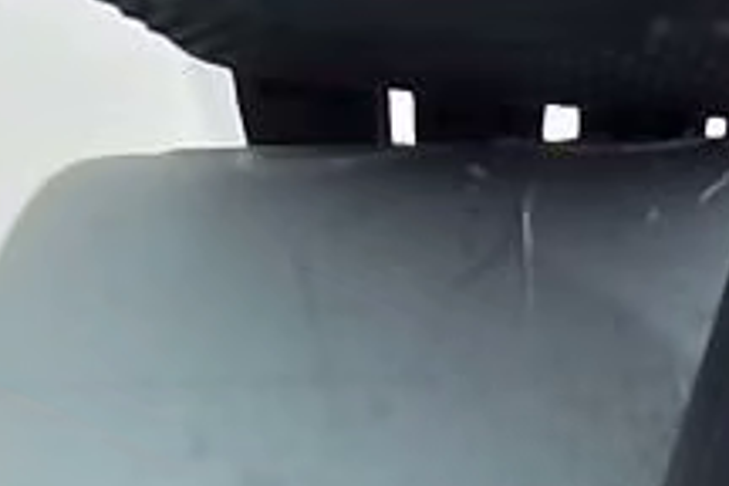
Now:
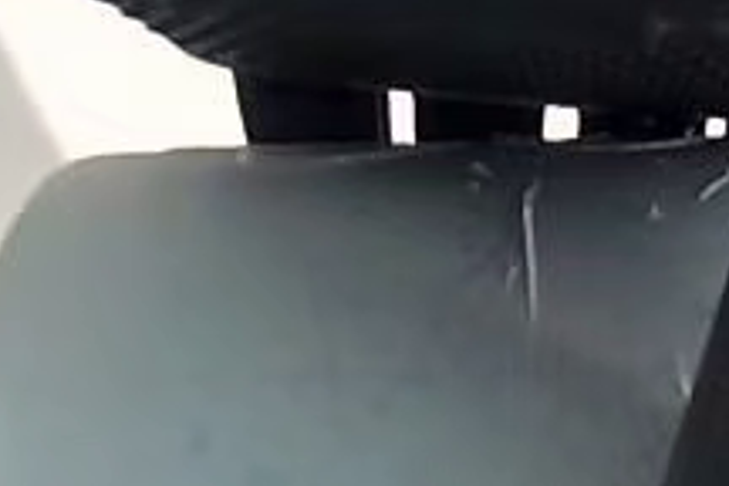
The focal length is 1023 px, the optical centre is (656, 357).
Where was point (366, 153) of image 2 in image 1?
on the gripper
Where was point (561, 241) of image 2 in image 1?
moved
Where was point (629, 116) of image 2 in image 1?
on the gripper
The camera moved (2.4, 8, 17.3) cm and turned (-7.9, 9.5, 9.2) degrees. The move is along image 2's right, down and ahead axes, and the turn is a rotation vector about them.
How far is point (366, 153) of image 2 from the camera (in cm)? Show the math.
In image 1: it moves with the camera, so can't triangulate
Estimated depth ≈ 9.4 cm
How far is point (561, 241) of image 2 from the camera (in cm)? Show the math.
In image 1: it moved, so can't triangulate
Estimated depth ≈ 8.7 cm
